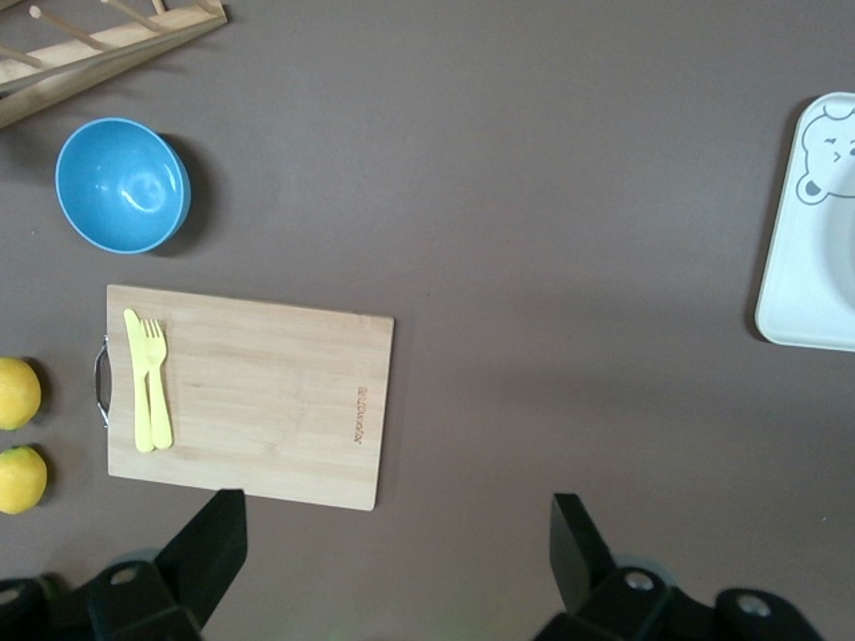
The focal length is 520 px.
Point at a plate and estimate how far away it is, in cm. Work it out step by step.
Position in the image: (806, 306)
Opposite edges: (804, 111), (804, 346)
Apparent size = 346 - 111 = 235 px
Actual size ≈ 25.4 cm
Distance from the camera = focal length · actual size / apparent size = 520 · 25.4 / 235 = 56.2 cm
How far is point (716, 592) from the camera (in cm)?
64.5
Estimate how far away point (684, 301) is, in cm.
58.1
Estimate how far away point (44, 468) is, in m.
0.626
